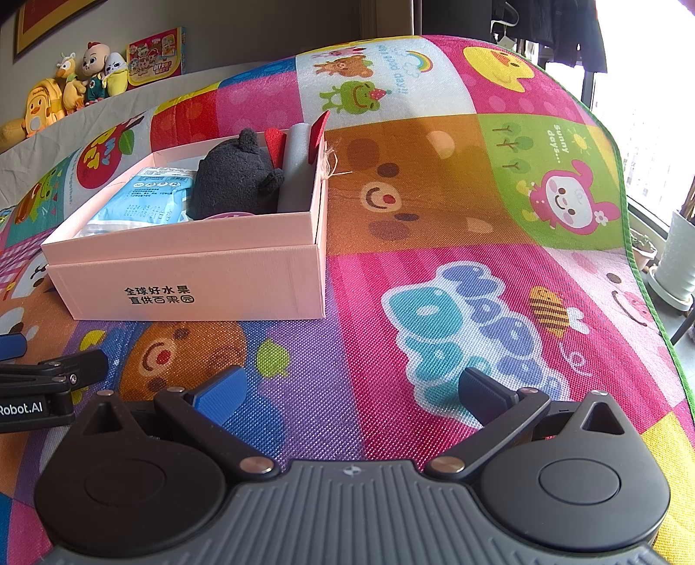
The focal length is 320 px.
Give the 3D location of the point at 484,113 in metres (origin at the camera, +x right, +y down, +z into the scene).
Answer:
(0.159, -0.214, 0.325)

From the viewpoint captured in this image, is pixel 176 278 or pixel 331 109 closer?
pixel 176 278

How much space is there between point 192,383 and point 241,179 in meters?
0.143

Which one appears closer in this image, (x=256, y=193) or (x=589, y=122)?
(x=256, y=193)

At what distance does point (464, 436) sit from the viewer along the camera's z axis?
5.14 inches

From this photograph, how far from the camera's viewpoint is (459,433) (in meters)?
0.132

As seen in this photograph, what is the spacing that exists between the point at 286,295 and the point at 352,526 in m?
0.146

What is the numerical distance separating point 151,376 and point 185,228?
0.278 feet

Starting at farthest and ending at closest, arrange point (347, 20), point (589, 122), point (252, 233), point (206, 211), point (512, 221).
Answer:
point (347, 20) > point (589, 122) > point (512, 221) > point (206, 211) > point (252, 233)

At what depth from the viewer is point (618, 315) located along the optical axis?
0.654 feet

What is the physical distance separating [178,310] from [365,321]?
0.115 meters

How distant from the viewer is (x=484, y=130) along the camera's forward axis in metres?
0.325

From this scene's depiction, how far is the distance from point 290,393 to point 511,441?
113 mm

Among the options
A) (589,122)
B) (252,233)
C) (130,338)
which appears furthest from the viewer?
(589,122)

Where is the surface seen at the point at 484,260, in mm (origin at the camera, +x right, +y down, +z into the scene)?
(106, -24, 243)

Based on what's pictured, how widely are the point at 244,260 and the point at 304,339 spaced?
5.5 centimetres

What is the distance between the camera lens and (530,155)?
32.2 centimetres

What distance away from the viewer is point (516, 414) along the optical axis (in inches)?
2.71

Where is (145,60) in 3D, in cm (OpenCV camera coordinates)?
(-79.8, -88.9, 81.0)

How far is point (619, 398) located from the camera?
0.134 metres

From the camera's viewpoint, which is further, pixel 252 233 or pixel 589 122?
pixel 589 122

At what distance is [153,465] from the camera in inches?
1.78

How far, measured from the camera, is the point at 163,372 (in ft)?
0.509
